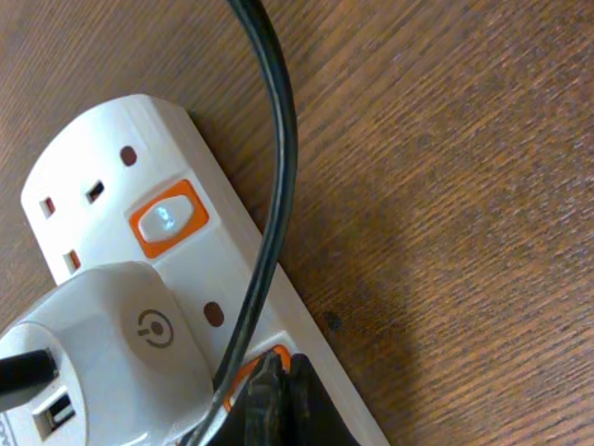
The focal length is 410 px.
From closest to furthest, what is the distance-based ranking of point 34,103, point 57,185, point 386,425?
1. point 386,425
2. point 57,185
3. point 34,103

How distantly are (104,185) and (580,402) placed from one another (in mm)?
140

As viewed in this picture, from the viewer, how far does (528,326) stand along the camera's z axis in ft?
0.328

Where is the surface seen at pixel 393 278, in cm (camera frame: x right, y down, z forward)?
(2.7, 1.5, 11.4)

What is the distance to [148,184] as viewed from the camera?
0.395ft

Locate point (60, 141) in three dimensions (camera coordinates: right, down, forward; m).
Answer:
(-0.079, -0.027, 0.135)

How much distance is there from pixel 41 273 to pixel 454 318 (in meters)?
0.175

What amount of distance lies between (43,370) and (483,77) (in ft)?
0.399

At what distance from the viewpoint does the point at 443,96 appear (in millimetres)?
109

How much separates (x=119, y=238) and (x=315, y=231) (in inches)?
2.34

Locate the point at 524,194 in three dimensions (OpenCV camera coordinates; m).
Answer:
(0.055, -0.007, 0.100)

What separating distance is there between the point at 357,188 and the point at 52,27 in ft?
0.530

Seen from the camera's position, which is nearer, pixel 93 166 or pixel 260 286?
pixel 260 286

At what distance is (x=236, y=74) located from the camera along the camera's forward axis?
0.137 metres

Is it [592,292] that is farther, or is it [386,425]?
[386,425]

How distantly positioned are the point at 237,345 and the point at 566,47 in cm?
10.5

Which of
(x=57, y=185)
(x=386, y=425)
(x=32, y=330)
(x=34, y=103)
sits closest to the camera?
(x=32, y=330)

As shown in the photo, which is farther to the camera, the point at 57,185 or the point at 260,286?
the point at 57,185

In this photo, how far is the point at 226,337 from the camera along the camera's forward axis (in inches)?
4.22

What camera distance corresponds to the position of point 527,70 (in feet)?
0.329

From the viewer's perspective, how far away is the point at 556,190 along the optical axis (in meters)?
0.097

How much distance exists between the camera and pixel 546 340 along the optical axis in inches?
3.87

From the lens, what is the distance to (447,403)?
0.108 meters
